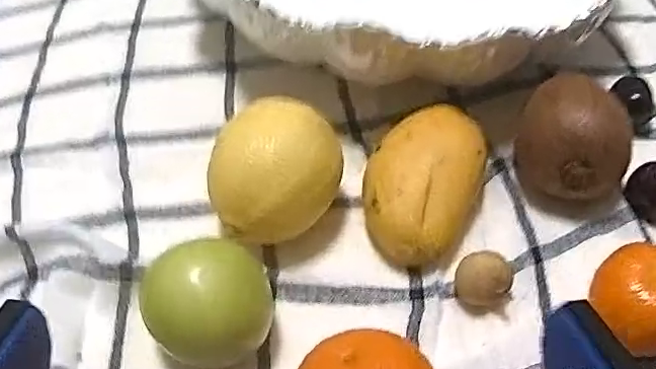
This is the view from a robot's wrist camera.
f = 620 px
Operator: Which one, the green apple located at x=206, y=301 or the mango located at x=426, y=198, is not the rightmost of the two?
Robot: The green apple.
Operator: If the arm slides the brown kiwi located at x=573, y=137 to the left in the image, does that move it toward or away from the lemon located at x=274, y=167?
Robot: Toward.
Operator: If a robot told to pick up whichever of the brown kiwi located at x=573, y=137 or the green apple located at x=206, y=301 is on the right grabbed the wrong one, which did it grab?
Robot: The green apple.
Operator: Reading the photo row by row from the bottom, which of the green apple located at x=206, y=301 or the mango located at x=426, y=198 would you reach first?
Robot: The green apple.
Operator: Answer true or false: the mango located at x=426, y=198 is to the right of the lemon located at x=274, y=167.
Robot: True.
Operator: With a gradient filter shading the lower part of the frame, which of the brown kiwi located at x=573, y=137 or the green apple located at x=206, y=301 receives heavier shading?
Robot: The green apple.
